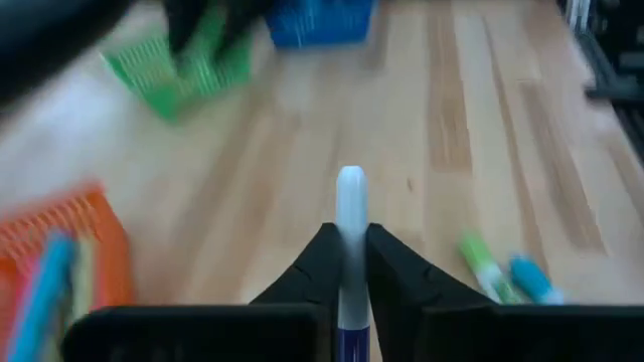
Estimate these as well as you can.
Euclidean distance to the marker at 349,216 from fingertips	0.013 metres
